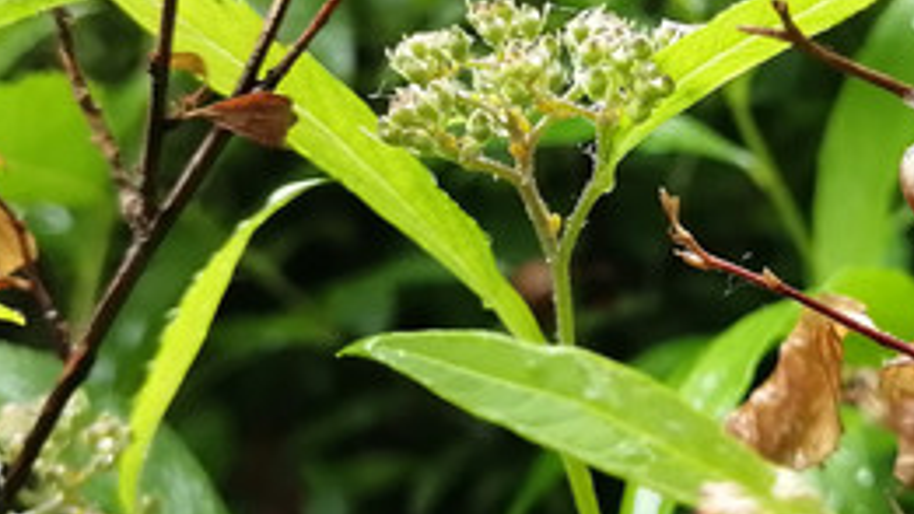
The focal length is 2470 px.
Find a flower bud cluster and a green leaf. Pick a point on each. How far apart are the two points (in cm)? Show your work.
Flower bud cluster: at (520, 78), depth: about 20.1 cm
Green leaf: at (309, 92), depth: about 21.3 cm
Gap across the image: about 1.9 cm
Depth gap = 21.3 - 20.1 = 1.2 cm
Total distance = sqrt(gap across the image^2 + depth gap^2) = sqrt(1.9^2 + 1.2^2) = 2.2 cm
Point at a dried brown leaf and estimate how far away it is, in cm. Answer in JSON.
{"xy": [800, 396], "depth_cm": 19.8}
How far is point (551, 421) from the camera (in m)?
0.175
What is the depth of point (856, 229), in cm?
28.3
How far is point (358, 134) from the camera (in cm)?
21.3
